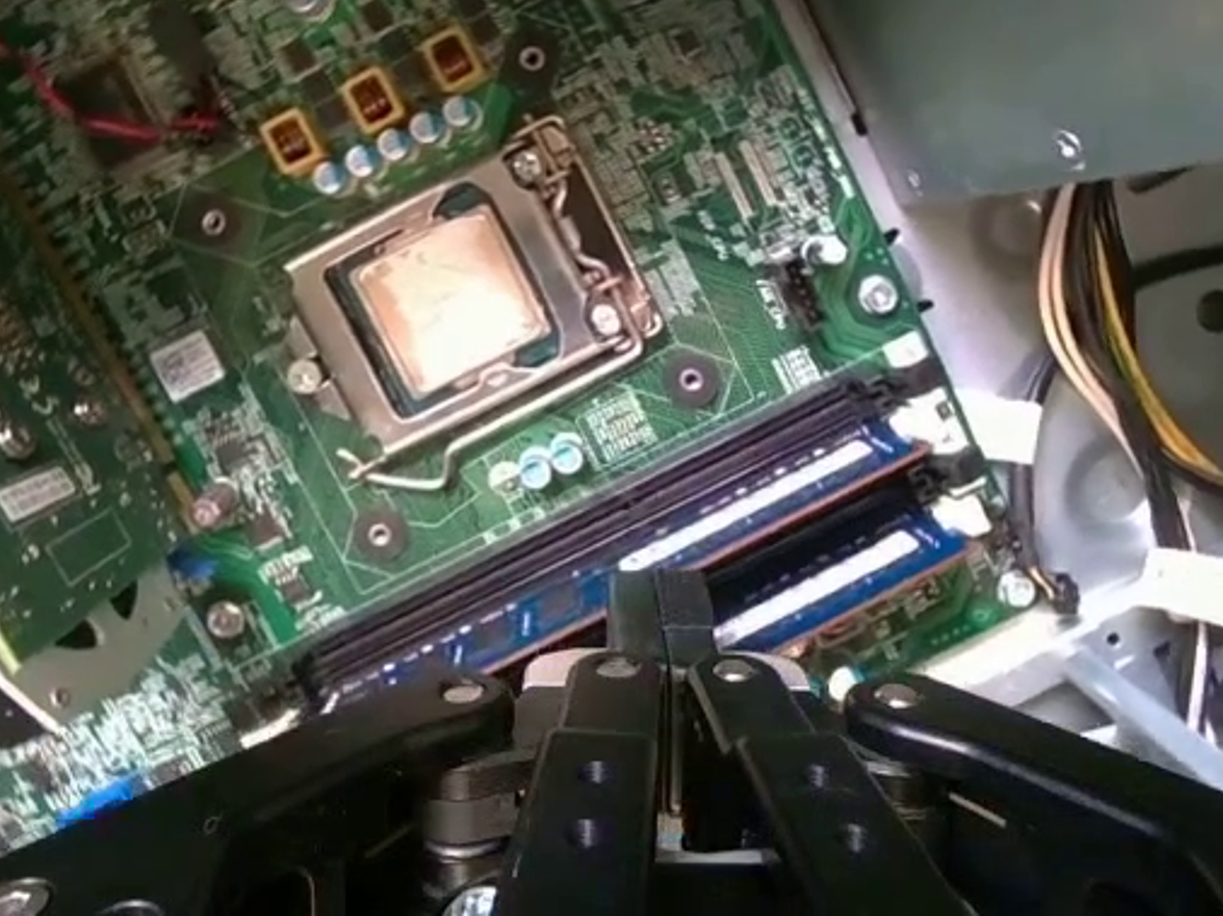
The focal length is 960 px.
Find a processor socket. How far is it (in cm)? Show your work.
Pixel: (489, 293)
Edge pixels: (335, 389), (618, 231)
Apparent size = √((618 - 335)² + (389 - 231)²) = 324 px
Actual size ≈ 6.8 cm
Distance = focal length × actual size / apparent size = 960 × 6.8 / 324 = 20.1 cm
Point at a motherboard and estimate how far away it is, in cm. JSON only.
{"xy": [387, 264], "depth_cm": 19.7}
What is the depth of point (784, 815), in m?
0.084
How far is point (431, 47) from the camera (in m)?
0.191
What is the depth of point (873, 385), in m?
0.191
